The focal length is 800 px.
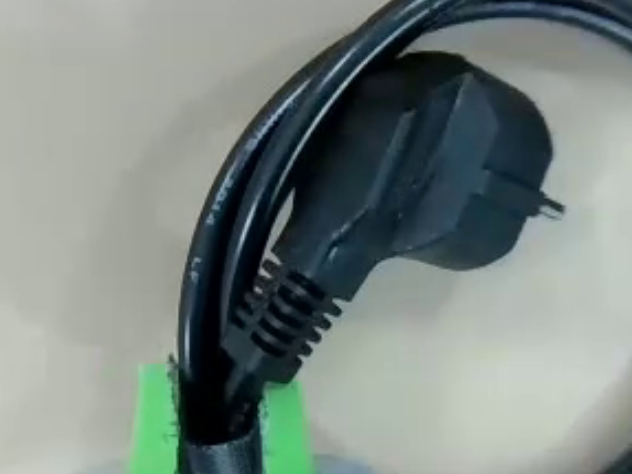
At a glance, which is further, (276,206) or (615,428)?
(615,428)

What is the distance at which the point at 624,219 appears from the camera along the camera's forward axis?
0.186 meters

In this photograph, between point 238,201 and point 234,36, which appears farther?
point 234,36

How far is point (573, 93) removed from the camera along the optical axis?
6.86 inches

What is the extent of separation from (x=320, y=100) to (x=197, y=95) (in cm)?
3.7

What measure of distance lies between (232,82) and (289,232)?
43mm

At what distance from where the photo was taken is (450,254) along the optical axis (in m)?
0.146

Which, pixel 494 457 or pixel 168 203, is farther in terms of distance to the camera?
pixel 494 457

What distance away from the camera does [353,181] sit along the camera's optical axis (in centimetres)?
13.2

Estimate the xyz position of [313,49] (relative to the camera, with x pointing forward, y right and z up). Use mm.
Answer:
(162, 0, 39)

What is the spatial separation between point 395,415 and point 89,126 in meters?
0.100

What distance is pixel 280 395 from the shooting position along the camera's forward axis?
0.437 feet

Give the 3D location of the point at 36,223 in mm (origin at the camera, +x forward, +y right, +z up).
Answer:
(164, -60, 3)

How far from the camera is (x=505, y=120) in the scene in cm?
13.5

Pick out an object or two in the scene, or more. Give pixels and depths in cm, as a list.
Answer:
- black plug (445,168): 13.4 cm

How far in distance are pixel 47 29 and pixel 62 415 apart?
89mm

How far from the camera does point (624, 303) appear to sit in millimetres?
194

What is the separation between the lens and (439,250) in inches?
5.55
